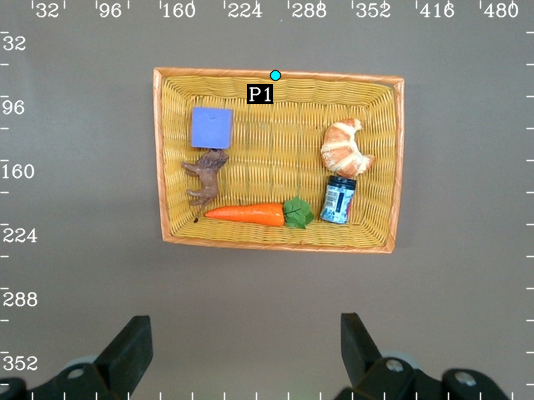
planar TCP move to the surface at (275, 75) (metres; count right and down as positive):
0.02, -0.21
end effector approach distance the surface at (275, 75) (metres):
0.36
